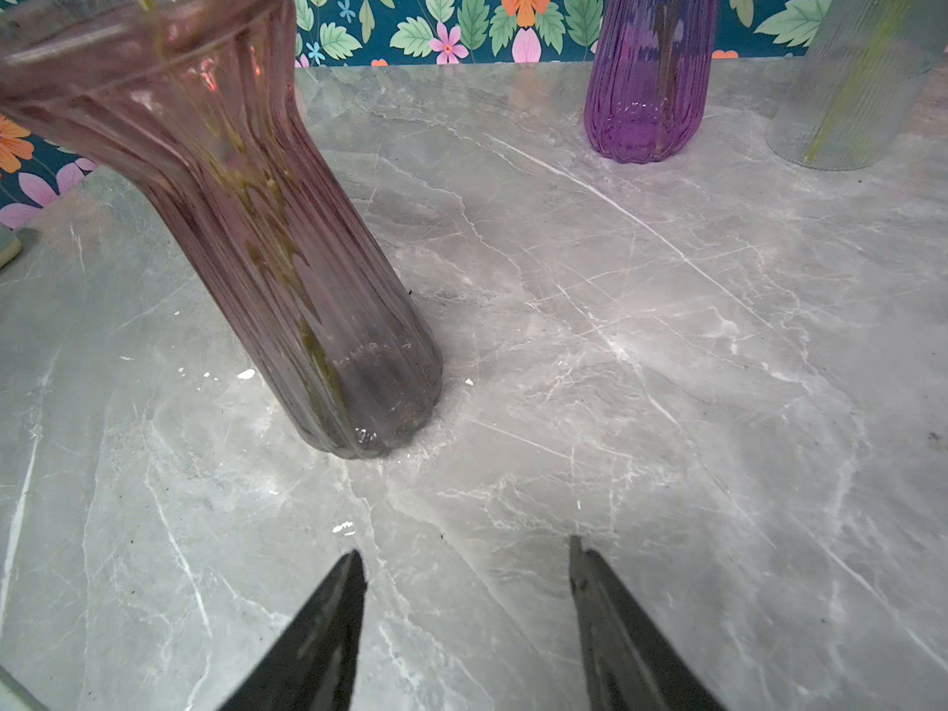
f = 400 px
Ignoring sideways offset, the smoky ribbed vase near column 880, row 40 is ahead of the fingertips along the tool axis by 11.0 inches.
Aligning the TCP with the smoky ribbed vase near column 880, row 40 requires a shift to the right.
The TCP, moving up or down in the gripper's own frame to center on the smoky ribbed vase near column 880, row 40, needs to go 5.5 inches up.
